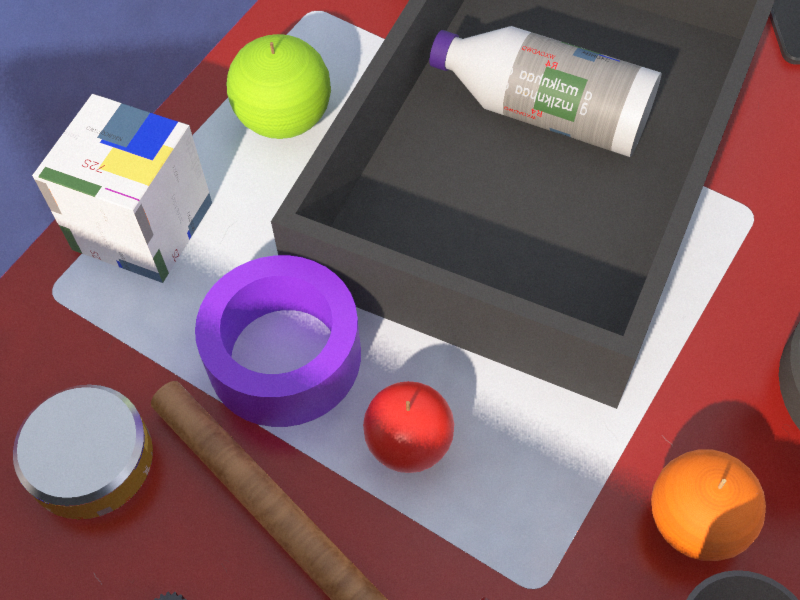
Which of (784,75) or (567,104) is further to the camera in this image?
(784,75)

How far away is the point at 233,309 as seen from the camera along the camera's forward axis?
2.390ft

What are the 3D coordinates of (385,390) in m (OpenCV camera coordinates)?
(-0.009, 0.059, 0.682)

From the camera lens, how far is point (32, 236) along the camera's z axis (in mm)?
1236

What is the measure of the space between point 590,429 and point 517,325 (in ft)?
0.31

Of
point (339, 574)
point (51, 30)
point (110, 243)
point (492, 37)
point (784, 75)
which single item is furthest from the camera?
point (51, 30)

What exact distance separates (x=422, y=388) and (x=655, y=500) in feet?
0.53

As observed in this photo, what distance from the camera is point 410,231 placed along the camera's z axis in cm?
79.6

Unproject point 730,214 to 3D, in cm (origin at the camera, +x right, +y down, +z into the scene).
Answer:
(25.3, -6.5, 80.2)

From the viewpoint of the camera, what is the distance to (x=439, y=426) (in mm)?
666

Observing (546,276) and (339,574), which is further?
(546,276)

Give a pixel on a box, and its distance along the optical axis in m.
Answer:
(125, 187), 0.708 m

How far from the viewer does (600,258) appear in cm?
78.0

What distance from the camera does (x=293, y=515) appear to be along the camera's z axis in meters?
0.66

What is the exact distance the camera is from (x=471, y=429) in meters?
0.72

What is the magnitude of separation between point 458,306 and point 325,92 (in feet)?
0.73

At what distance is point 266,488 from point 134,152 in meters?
0.25

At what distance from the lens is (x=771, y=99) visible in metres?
0.86
